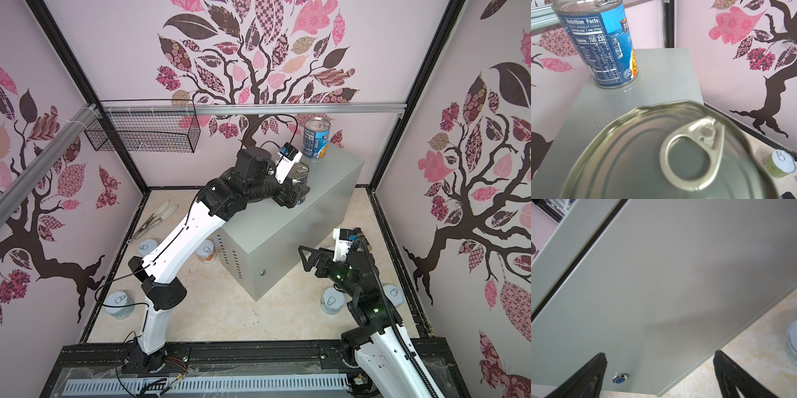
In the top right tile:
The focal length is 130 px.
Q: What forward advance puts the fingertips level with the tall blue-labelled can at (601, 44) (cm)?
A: About 13.2 centimeters
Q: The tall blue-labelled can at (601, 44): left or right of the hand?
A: Left
